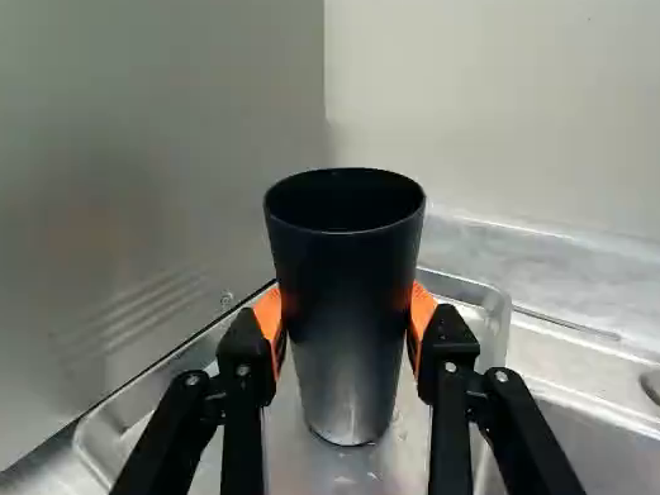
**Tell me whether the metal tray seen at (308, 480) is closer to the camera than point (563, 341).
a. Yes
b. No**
a. Yes

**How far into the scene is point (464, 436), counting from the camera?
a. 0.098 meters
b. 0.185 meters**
a. 0.098 meters

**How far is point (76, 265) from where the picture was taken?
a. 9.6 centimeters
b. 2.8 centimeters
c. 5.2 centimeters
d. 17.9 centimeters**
d. 17.9 centimeters

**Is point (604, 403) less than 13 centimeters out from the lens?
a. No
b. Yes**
a. No

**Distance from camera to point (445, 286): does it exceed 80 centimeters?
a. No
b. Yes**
a. No

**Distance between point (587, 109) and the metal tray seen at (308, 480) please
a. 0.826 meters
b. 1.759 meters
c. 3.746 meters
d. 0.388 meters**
d. 0.388 meters

